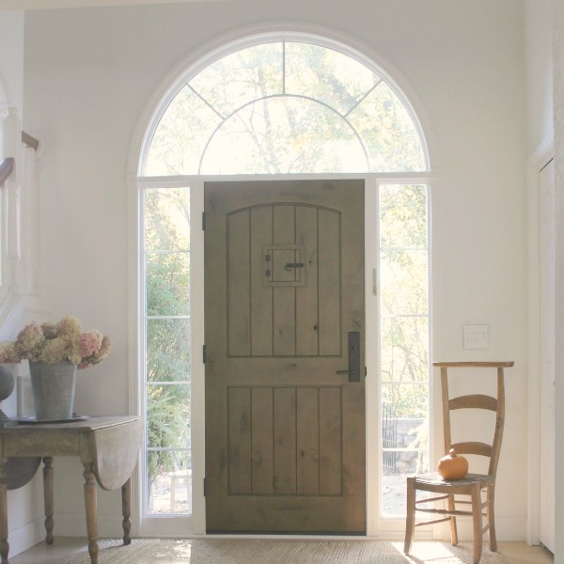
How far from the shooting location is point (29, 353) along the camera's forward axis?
4.01m

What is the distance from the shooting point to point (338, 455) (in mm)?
4598

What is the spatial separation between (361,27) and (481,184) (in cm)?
111

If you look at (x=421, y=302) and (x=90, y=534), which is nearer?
(x=90, y=534)

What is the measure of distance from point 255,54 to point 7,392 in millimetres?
2316

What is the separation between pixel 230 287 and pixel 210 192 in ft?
1.82

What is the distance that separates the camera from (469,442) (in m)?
4.43

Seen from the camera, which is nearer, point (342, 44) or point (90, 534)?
point (90, 534)

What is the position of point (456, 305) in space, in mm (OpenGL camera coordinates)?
(961, -127, -4574)

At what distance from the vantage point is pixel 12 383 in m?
4.07

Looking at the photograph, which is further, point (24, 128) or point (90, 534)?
point (24, 128)

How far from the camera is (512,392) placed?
4.52m

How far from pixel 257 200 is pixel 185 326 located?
826 millimetres

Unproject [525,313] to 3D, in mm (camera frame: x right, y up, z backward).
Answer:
(1336, -172, -4543)

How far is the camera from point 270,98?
4.75 meters

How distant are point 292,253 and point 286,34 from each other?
4.10 ft

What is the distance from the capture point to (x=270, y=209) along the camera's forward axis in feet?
15.4

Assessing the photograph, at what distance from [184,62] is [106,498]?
8.23 feet

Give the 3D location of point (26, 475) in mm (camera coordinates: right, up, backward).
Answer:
(-1322, -1000, -4297)

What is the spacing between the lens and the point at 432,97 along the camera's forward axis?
4648 mm

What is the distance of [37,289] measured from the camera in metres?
4.71
